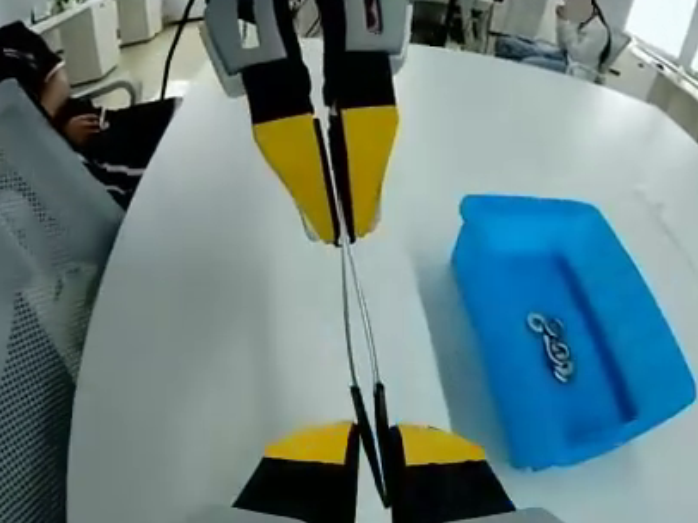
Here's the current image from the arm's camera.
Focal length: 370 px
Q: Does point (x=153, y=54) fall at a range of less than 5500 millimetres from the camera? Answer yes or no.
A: yes
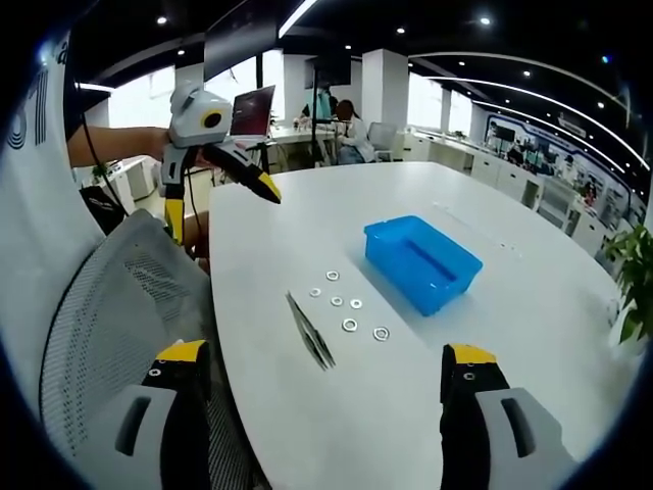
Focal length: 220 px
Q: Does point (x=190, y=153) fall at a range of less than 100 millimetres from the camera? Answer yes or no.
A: no
